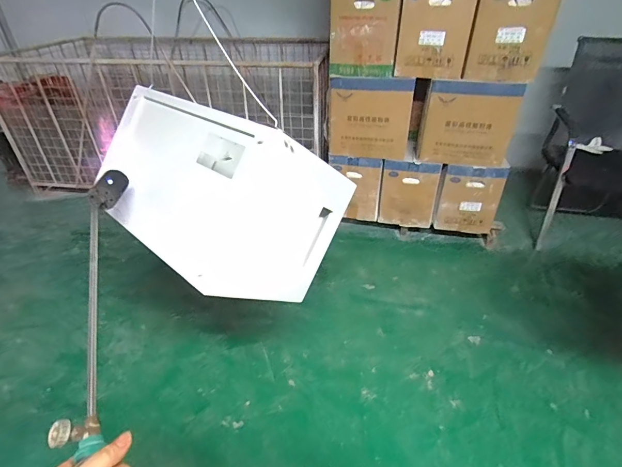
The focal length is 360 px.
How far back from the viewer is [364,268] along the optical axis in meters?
1.78

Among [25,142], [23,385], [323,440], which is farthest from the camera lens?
[25,142]

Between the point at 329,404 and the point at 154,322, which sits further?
the point at 154,322

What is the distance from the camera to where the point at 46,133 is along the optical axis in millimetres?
2191

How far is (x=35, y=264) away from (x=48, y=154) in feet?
2.58

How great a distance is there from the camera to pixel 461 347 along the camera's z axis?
140.9 centimetres

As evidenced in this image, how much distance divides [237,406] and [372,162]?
1227mm

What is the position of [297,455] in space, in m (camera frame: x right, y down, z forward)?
(-0.040, 0.677, 1.102)

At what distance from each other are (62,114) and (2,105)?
1.176ft

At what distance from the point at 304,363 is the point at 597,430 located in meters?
0.98

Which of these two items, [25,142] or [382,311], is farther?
[25,142]

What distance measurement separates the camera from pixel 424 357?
1.36m

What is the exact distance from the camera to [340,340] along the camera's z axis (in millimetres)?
1507

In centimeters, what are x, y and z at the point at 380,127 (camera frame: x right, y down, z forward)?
(32.3, -49.4, 167.9)

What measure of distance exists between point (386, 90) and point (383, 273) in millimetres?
856

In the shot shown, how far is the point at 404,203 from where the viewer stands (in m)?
1.90

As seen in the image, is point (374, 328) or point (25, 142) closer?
point (374, 328)

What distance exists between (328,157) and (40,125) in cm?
176.6

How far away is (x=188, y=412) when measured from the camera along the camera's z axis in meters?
1.20

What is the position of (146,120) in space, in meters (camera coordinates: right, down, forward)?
(-0.391, -0.269, 0.860)

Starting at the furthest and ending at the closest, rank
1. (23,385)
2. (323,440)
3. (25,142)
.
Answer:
1. (25,142)
2. (23,385)
3. (323,440)

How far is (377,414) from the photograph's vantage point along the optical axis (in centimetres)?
122.0

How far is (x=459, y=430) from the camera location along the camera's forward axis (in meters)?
1.17
